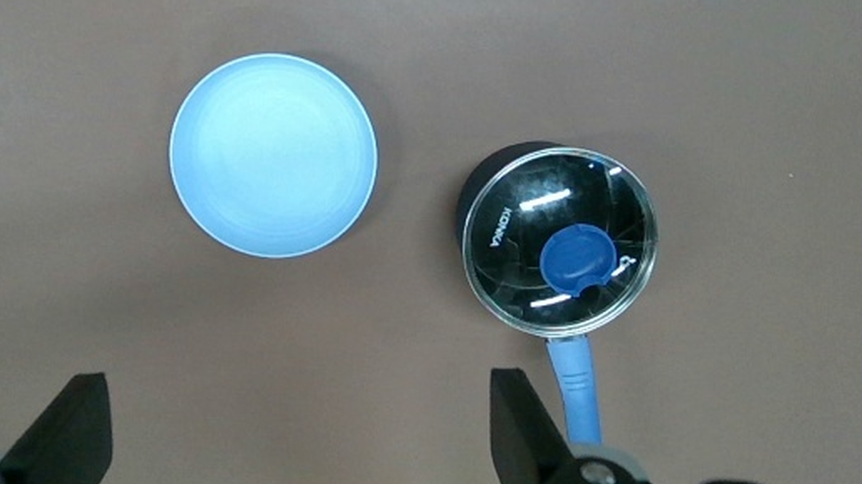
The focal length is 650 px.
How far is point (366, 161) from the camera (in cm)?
63.0
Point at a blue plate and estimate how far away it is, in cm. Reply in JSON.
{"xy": [274, 144], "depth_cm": 63.9}
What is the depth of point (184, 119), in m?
0.619
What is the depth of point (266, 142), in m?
0.638
